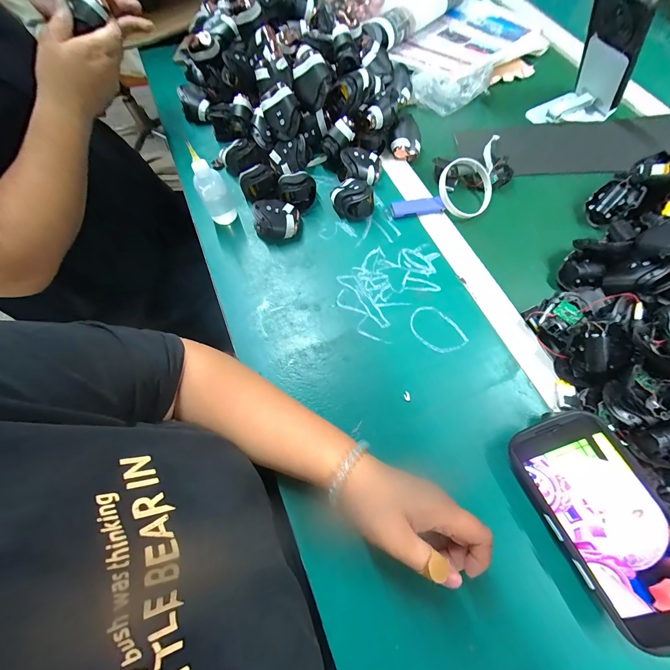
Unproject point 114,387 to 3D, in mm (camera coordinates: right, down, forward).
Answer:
(-161, 38, 223)

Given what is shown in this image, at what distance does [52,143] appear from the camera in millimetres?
378

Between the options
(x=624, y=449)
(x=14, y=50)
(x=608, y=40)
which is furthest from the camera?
(x=608, y=40)

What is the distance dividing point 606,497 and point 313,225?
1.450ft

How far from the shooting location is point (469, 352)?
36.1 centimetres

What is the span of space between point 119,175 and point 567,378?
704 mm

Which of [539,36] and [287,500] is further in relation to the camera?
[539,36]

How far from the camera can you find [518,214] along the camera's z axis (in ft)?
1.467

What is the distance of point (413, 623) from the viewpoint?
11.10 inches

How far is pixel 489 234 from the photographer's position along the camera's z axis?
1.457 feet

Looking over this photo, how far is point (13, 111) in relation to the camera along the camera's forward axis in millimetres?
346

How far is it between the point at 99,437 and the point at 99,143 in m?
0.493

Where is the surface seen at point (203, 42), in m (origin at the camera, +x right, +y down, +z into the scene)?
(-0.210, -0.464, 0.485)

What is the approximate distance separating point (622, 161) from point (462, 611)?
29.44 inches

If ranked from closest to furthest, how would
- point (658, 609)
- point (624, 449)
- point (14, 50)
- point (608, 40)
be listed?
point (658, 609) < point (624, 449) < point (14, 50) < point (608, 40)

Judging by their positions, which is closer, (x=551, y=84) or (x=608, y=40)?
(x=608, y=40)

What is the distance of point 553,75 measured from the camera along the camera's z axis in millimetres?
567

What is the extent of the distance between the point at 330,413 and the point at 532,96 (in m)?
0.659

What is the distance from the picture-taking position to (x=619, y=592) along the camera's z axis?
0.813ft

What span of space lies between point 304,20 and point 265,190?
32.7 cm

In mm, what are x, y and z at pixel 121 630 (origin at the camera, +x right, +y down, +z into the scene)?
(-111, 154, 159)

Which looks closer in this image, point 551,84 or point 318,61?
point 318,61

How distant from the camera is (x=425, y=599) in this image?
0.941ft
